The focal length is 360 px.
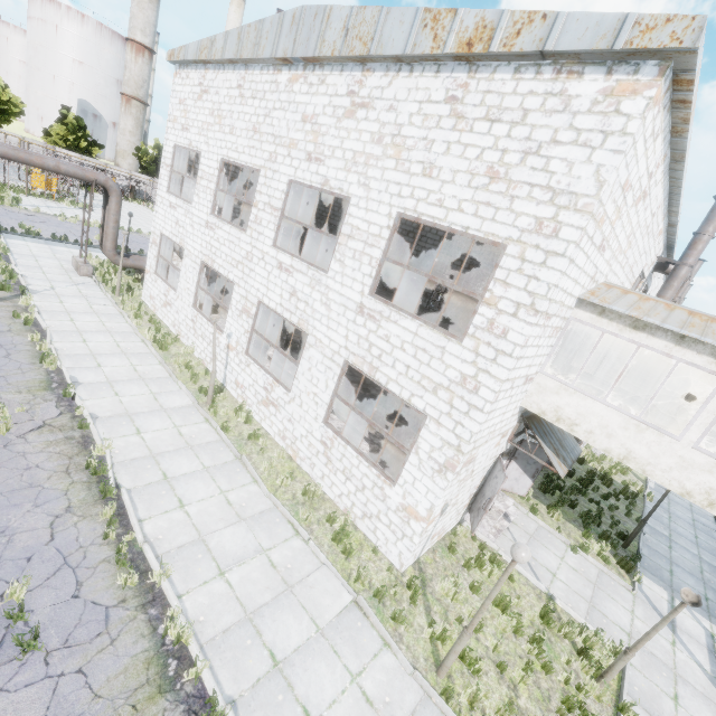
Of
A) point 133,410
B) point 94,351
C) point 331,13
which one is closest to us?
point 331,13

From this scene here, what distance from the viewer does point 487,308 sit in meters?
7.27

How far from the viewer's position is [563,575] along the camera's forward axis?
10.8 meters

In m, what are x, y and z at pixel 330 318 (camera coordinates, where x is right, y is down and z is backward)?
(-0.78, -1.13, -10.16)

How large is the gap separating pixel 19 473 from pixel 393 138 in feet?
37.4

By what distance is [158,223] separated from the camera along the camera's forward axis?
17.6 m

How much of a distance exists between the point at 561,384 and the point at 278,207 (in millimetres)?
9726

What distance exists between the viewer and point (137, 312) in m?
16.8

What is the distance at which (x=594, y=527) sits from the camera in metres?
13.8

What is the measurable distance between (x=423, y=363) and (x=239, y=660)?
257 inches

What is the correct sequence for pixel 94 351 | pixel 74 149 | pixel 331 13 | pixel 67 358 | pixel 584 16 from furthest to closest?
pixel 74 149 → pixel 94 351 → pixel 67 358 → pixel 331 13 → pixel 584 16

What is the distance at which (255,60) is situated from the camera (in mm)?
11781

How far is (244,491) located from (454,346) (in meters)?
6.64

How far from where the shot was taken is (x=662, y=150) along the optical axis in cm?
744

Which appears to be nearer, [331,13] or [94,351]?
[331,13]

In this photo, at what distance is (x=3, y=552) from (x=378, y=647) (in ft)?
23.4

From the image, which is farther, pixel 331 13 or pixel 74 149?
pixel 74 149

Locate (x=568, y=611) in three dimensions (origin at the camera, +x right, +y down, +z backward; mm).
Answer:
(5578, 6702, -9469)

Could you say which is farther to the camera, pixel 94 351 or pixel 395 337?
pixel 94 351

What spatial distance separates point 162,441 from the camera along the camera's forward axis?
1022cm

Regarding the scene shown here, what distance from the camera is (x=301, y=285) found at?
1091 cm

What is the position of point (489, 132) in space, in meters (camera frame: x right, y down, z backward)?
(2.61, -4.48, -7.12)

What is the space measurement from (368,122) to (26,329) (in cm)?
1384
